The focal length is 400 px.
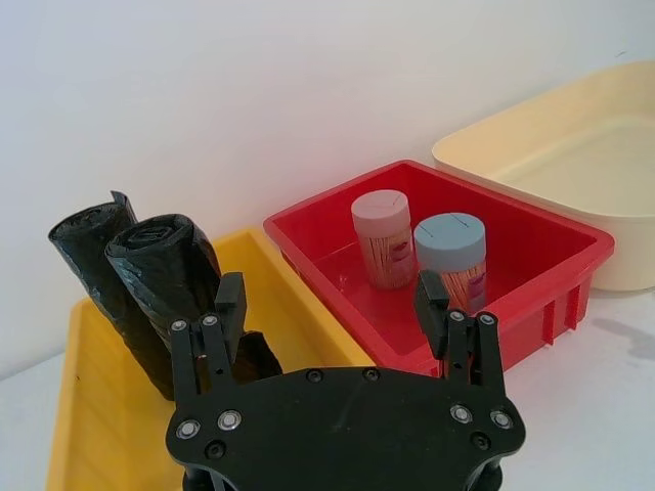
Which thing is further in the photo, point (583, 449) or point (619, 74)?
point (619, 74)

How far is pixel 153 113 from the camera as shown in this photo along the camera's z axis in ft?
1.20

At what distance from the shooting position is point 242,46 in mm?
389

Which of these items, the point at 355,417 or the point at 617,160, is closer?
the point at 355,417

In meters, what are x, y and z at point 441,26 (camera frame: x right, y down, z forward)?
(0.143, -0.276, 0.497)

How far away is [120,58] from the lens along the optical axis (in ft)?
1.12

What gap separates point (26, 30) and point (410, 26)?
1.262 feet

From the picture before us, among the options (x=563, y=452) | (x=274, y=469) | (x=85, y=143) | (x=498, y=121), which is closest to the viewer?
(x=274, y=469)

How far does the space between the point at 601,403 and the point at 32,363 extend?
19.77 inches

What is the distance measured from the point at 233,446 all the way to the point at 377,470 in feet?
0.12

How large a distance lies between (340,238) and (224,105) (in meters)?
0.19

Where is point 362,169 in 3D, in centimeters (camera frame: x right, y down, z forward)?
(4.5, -9.7, 50.3)

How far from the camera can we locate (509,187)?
0.36 meters

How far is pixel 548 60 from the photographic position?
60.6 centimetres

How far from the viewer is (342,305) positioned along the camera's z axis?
289 mm

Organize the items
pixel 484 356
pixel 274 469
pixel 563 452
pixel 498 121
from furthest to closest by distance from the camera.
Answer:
pixel 498 121
pixel 563 452
pixel 484 356
pixel 274 469

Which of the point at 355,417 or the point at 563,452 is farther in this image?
the point at 563,452

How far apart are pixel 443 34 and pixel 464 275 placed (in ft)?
1.17

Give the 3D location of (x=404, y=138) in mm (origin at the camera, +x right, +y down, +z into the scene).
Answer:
(102, -142, 524)

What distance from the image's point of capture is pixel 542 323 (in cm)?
29.2

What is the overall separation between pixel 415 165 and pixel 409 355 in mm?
267

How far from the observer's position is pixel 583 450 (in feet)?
0.80

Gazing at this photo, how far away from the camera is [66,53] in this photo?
322mm
